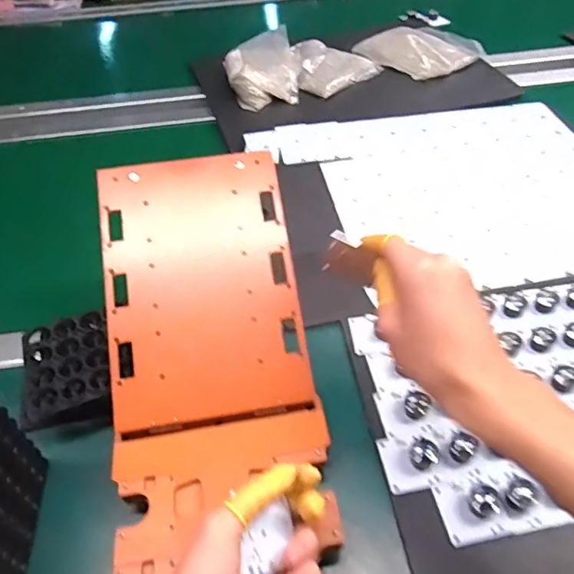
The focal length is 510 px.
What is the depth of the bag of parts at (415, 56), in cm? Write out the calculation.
Opposite edges: (352, 48), (479, 57)
True span: about 22.8 cm
Span in pixels = sqrt((479 - 352)^2 + (57 - 48)^2) = 127 px
Distance from the camera = focal length * true span / span in pixels = 510 * 22.8 / 127 = 91.6 cm
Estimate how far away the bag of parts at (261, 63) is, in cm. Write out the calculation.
Opposite edges: (268, 31), (293, 104)
True span: about 13.0 cm
Span in pixels = sqrt((293 - 268)^2 + (104 - 31)^2) = 77 px
Distance from the camera = focal length * true span / span in pixels = 510 * 13.0 / 77 = 86.1 cm
